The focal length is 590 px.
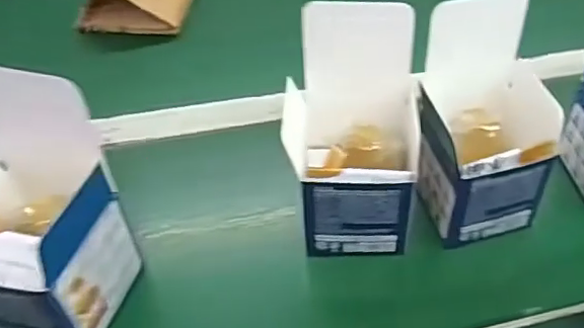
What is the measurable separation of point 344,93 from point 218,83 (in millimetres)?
552

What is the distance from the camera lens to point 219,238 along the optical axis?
596 millimetres

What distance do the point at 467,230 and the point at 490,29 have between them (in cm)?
16.3

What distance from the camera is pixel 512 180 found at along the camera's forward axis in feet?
1.42

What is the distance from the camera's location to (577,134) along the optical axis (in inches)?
19.42

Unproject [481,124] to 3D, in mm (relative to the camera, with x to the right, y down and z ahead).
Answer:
(146, -31, 439)

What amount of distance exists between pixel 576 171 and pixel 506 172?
131 mm

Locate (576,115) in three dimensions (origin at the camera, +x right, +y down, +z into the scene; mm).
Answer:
(251, -42, 490)

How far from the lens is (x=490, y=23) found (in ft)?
1.40

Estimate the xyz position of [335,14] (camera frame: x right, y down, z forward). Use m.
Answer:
(0.032, -0.107, 0.416)

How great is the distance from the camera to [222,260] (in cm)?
59.8

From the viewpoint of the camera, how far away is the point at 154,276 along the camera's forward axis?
22.54 inches

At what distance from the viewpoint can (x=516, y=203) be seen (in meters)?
0.45

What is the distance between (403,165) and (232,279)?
0.23 meters

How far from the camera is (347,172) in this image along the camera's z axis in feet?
1.38

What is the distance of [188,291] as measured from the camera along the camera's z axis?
58.6cm
